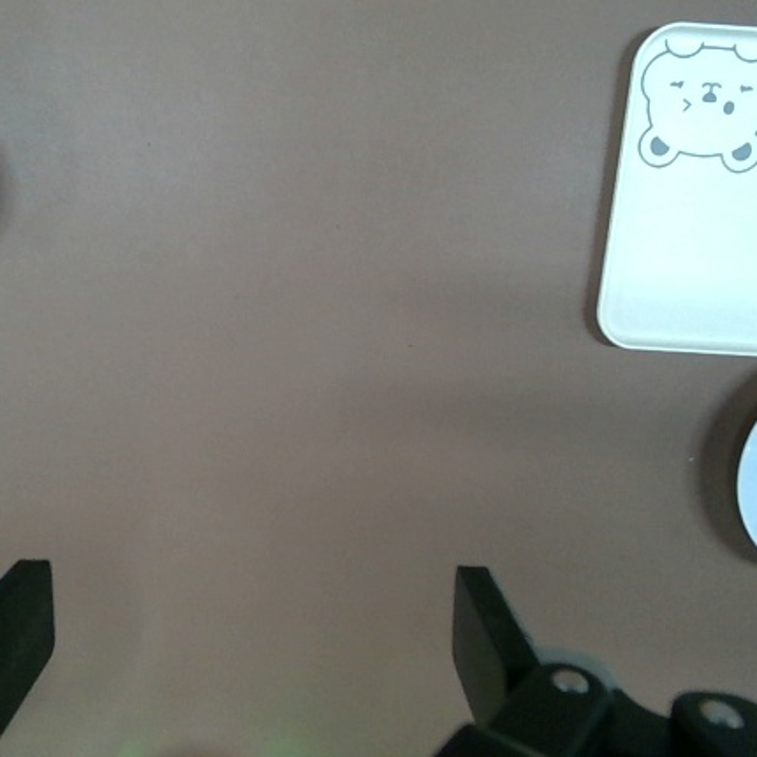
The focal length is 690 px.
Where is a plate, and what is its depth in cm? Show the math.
Position in the image: (733, 219)
Opposite edges: (725, 352), (743, 27)
Size in the image = √((743 − 725)² + (352 − 27)²) = 325 px
Actual size ≈ 26.9 cm
Depth = focal length × actual size / size in the image = 690 × 26.9 / 325 = 57.1 cm
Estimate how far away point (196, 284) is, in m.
0.59
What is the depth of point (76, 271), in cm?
59.0
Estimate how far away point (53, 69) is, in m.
0.56
